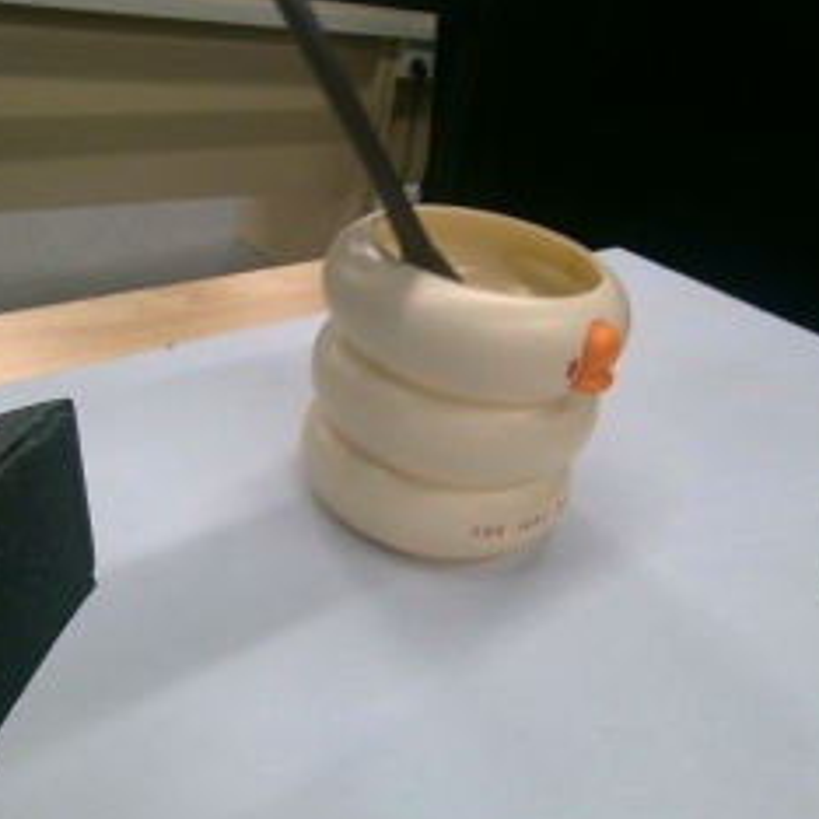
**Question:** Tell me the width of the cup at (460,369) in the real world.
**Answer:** ~9.3 centimetres

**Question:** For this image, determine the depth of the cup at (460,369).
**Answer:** ~22.2 centimetres

